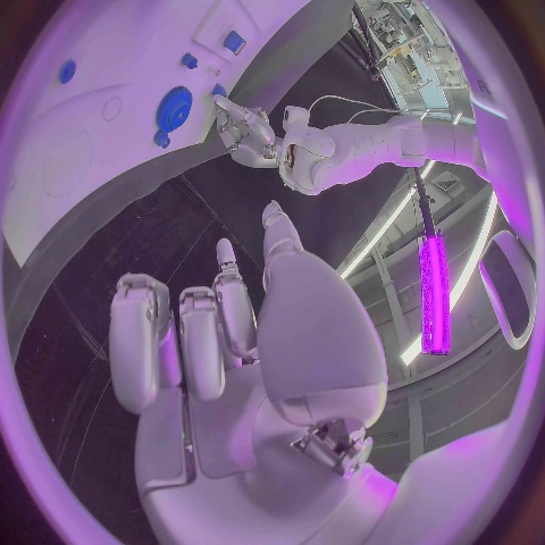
By how much does the camera's distance to the spot at pixel (209, 130) exceed its distance to the spot at pixel (147, 168)? Report lengths in inches. 3.9 inches
Which is at a greater distance from the camera, the spot at pixel (395, 258) or the spot at pixel (193, 245)? the spot at pixel (395, 258)
Estimate depth: the spot at pixel (355, 209). Report lengths in inches. 46.3 inches
10 inches — is the spot at pixel (184, 246) closer than that to the camera? no
Could you estimate how far the spot at pixel (400, 243) is from the camera? Report lengths in inches. 93.8 inches
